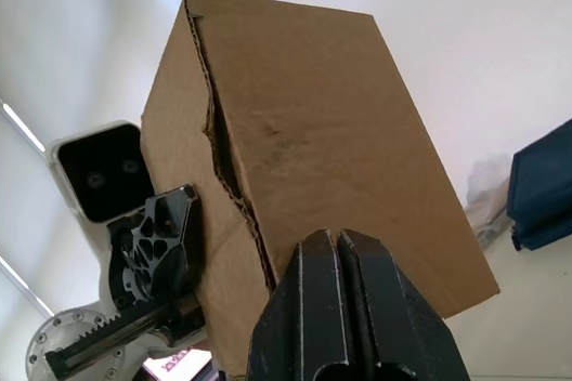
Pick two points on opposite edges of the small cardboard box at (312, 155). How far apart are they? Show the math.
Real span ≈ 7.7 cm
Endpoints: (201, 194), (420, 118)
Span in the image = √((420 - 201)² + (194 - 118)²) = 232 px
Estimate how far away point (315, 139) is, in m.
0.12
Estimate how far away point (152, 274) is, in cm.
16.6
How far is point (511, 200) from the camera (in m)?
0.48
